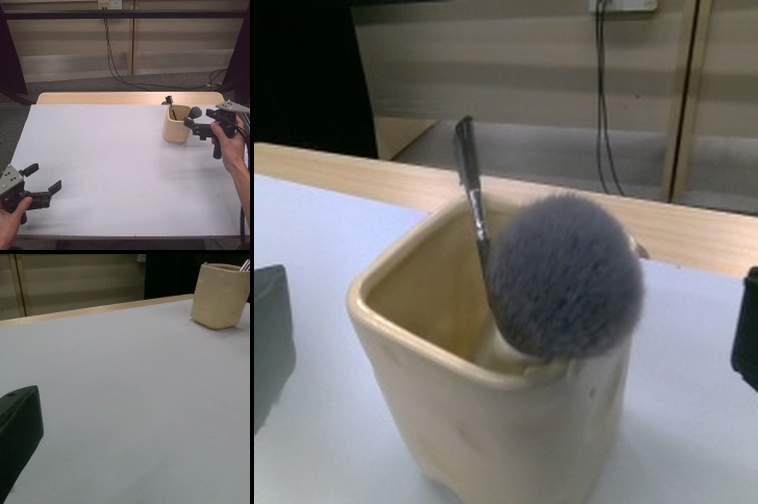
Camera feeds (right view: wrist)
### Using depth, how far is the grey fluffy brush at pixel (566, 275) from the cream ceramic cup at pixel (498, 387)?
around 47mm

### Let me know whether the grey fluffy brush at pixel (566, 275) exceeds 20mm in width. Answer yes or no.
yes

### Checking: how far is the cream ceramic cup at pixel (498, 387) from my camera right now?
around 120mm

